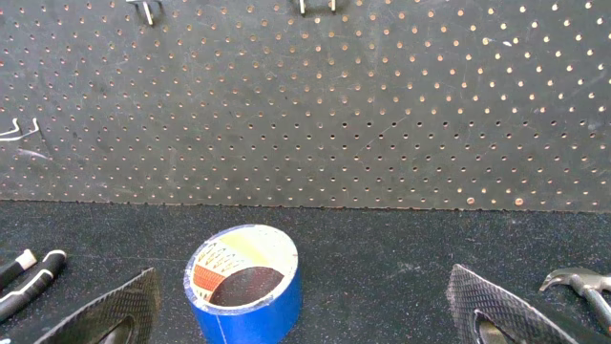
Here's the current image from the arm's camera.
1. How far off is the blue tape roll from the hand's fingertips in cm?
12.9 cm
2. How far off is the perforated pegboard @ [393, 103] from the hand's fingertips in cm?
26.0 cm
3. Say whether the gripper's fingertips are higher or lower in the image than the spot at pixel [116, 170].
lower
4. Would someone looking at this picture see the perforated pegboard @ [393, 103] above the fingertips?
yes
